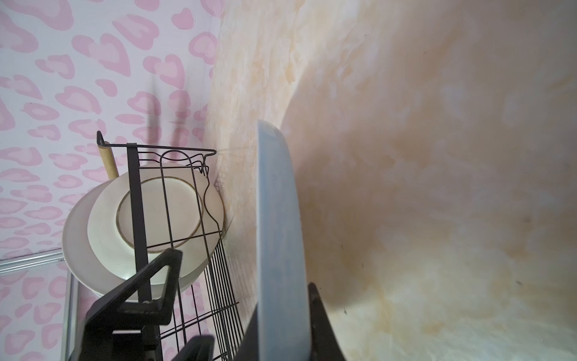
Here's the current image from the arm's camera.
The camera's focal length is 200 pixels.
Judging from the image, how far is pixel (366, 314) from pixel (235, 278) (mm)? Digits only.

325

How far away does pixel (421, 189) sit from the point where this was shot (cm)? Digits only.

11.4

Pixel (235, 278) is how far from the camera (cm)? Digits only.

41.5

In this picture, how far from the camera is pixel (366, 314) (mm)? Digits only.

151

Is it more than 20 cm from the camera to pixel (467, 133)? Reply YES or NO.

NO.

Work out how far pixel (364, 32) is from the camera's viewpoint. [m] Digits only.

0.135

